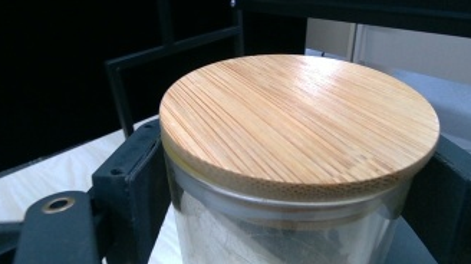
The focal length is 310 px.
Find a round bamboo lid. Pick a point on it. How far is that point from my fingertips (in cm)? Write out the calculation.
Where the fingertips would meet: pixel (275, 133), depth ≈ 11.2 cm
Round bamboo lid: pixel (290, 126), depth ≈ 6.3 cm
Ahead = object depth - fingertip depth = 6.3 - 11.2 = -4.9 cm
Right of the fingertips ≈ -0.1 cm
Down from the fingertips ≈ -0.4 cm
Straight-line distance = sqrt(ahead^2 + right^2 + down^2) = sqrt((-4.9)^2 + (-0.1)^2 + (-0.4)^2) = 4.9 cm
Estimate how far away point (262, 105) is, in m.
0.070
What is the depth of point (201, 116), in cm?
6.6
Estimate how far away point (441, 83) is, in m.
2.263
